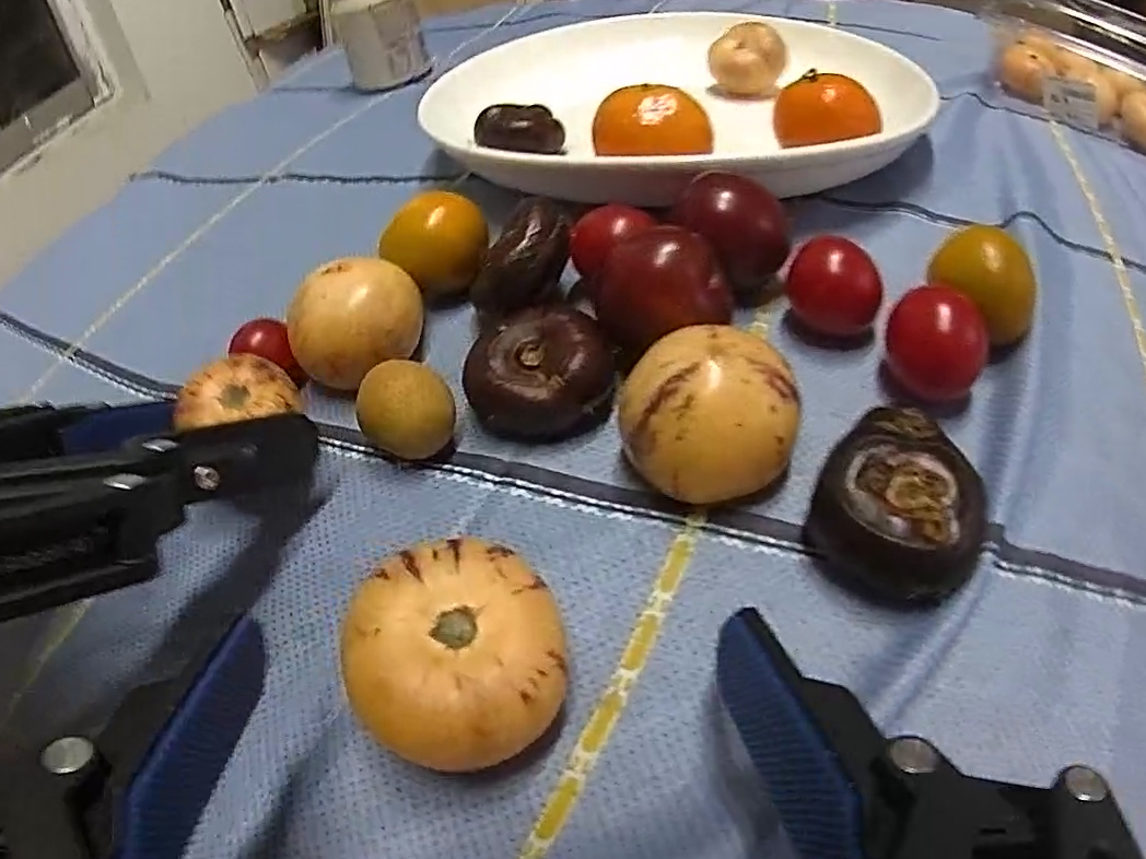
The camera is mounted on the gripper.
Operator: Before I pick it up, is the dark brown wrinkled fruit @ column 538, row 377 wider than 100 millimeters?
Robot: no
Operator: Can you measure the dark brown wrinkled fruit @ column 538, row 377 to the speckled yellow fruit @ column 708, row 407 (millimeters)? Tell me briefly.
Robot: Roughly 51 millimeters.
